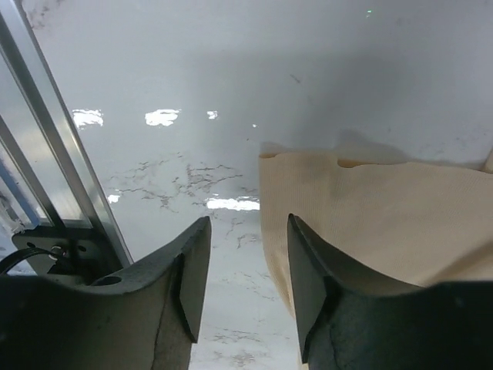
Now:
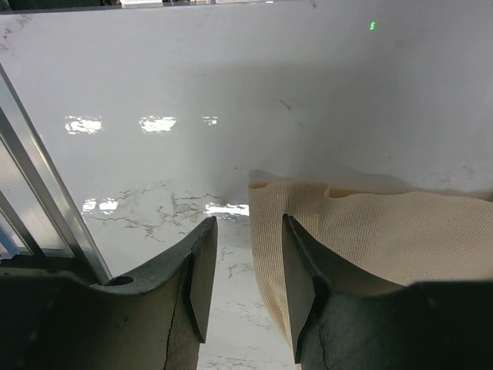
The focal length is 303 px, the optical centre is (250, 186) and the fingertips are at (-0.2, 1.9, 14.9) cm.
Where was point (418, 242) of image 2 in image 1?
[416, 211]
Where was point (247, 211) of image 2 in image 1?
[257, 181]
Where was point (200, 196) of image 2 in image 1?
[214, 167]
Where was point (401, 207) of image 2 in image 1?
[400, 177]
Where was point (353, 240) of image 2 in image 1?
[358, 209]
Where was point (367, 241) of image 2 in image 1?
[370, 210]
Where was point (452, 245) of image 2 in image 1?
[446, 214]
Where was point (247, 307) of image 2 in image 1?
[254, 278]
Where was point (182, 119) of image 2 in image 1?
[196, 97]
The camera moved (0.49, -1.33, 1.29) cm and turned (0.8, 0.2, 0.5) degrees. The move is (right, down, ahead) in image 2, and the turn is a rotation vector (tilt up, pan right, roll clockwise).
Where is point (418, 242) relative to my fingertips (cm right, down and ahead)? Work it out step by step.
Match in image 1: (416, 211)
Lens distortion: small
With the camera's turn undone = (416, 211) rotated by (-0.8, -0.2, -0.5) degrees = (415, 214)
Disparity in y = 214 - 242 = -28 px
Pixels from centre = 214 - 186 = 28 px
Depth = (focal length * move down - pixels from centre * move ahead) / disparity = (303 * (-1.33) - 28 * 1.29) / (-28) = (-402.99 - 36.12) / (-28) = -439.11 / (-28) = 15.7 cm
Right of the camera = (x - centre x) * depth / focal length = (418 - 250) * 15.7 / 303 = 8.7 cm
Down from the camera = (y - centre y) * depth / focal length = (242 - 186) * 15.7 / 303 = 2.9 cm
Offset = (right, down, depth) - fingertips = (8.7, 2.9, 15.7) - (-0.2, 1.9, 14.9) = (8.9, 1.0, 0.8) cm
If I closed now, would that point be between the fingertips? no
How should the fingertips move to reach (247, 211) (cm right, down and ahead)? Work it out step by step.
Match in image 1: (257, 181)
Lens distortion: small
With the camera's turn undone = (257, 181) rotated by (-0.8, -0.2, -0.5) degrees = (256, 185)
Disparity in y = 185 - 211 = -26 px
Pixels from centre = 185 - 186 = -1 px
Depth = (focal length * move down - pixels from centre * move ahead) / disparity = (303 * (-1.33) - (-1) * 1.29) / (-26) = (-402.99 - (-1.29)) / (-26) = -401.7 / (-26) = 15.4 cm
Right of the camera = (x - centre x) * depth / focal length = (247 - 250) * 15.4 / 303 = -0.2 cm
Down from the camera = (y - centre y) * depth / focal length = (211 - 186) * 15.4 / 303 = 1.3 cm
Offset = (right, down, depth) - fingertips = (-0.2, 1.3, 15.4) - (-0.2, 1.9, 14.9) = (0.0, -0.6, 0.5) cm
If I closed now, would that point be between the fingertips? maybe
